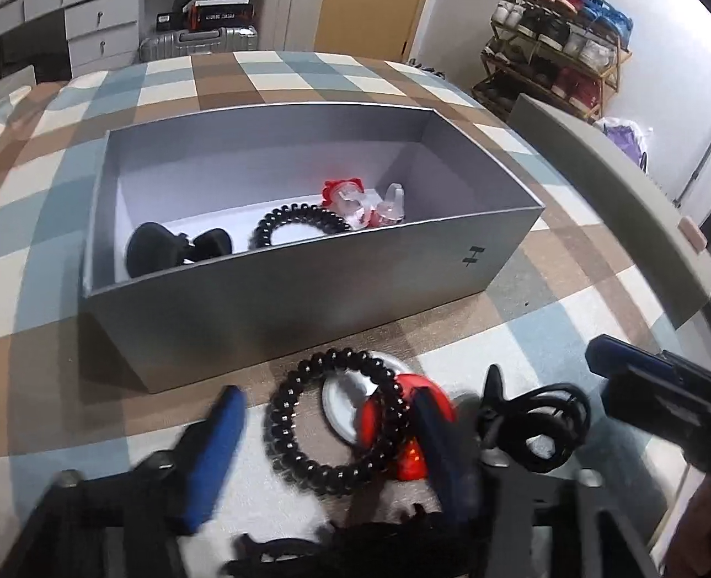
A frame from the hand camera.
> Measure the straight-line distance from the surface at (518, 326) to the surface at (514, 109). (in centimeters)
Somewhere around 46.7 centimeters.
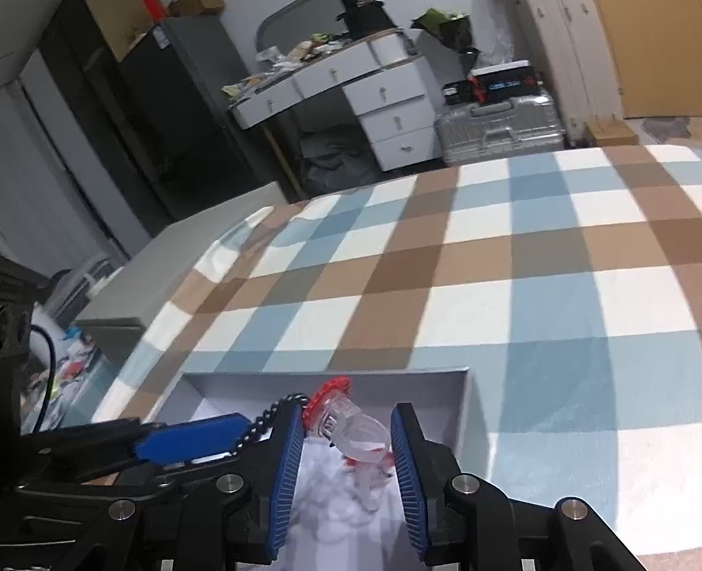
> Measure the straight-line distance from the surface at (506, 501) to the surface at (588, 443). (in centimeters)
Somewhere around 11.0 centimeters.
